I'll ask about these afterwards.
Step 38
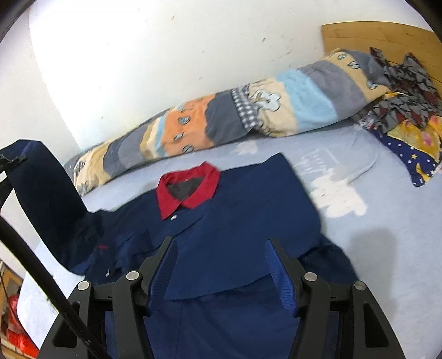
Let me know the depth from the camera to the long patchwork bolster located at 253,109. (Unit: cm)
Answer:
50.2
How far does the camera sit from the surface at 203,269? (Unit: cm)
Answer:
24.0
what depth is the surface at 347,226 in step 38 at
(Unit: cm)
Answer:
21.3
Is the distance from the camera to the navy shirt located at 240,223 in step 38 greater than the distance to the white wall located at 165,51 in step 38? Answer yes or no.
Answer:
No
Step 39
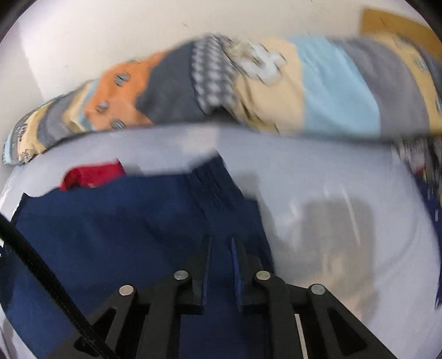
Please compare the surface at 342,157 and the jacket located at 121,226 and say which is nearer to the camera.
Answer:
jacket located at 121,226
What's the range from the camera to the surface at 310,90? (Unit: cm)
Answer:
22.5
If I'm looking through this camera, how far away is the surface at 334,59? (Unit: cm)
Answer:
22.7
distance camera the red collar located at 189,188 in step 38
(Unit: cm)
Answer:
43.6
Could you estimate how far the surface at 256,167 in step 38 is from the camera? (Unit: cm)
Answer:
40.5
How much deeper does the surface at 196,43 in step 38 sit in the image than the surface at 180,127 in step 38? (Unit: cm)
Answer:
23.2
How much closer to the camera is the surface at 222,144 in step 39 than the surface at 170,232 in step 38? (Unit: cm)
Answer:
5.8
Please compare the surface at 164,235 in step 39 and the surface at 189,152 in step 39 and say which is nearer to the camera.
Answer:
surface at 164,235 in step 39
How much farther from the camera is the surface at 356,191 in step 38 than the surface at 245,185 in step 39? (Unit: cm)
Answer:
5.8
